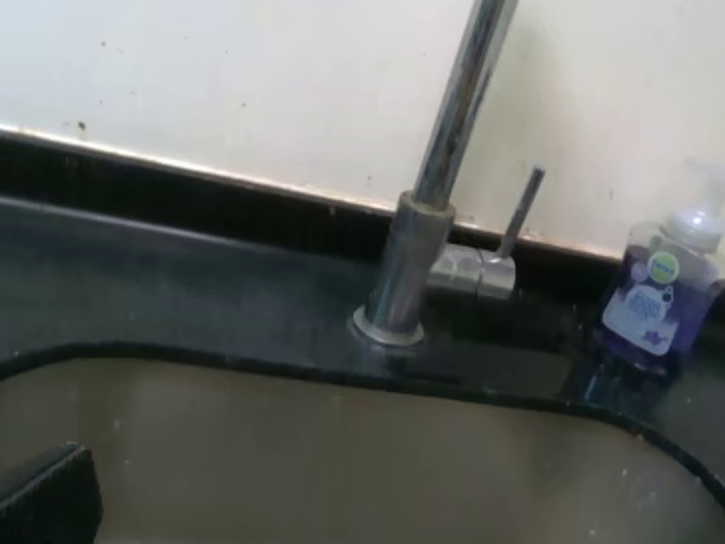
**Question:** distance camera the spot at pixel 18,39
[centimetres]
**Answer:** 43.4cm.

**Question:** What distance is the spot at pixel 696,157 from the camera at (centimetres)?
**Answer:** 50.3cm.

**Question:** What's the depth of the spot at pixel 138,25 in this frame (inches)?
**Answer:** 17.1in.

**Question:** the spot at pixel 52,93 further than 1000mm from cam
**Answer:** No.

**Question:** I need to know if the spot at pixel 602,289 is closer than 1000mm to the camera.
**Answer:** Yes.

